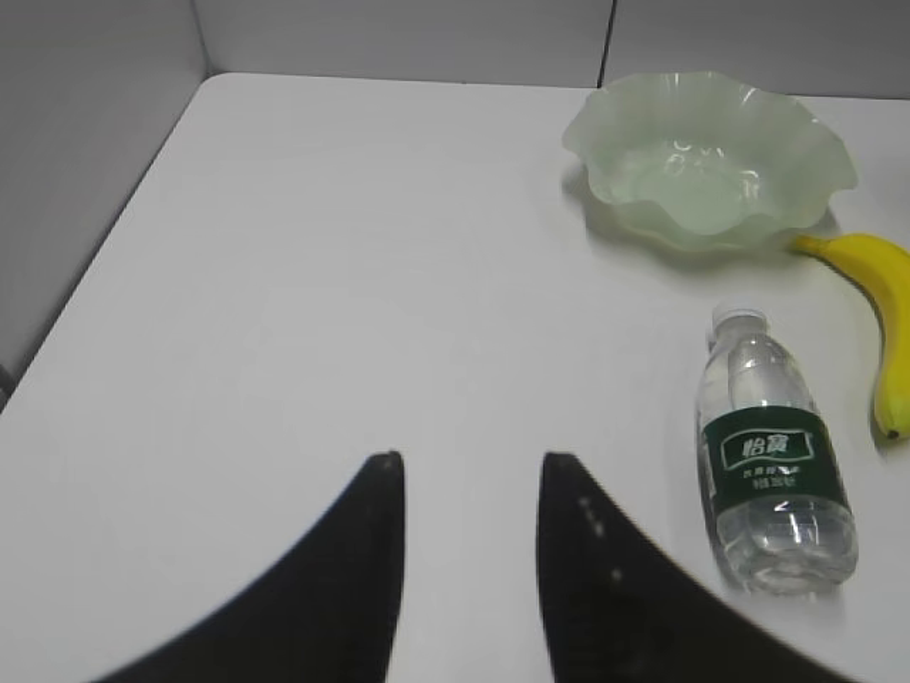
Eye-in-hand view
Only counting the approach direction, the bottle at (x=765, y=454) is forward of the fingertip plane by 21.0 centimeters.
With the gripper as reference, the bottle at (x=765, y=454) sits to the right.
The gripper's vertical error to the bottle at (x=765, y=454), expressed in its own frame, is 12.2 centimeters down.
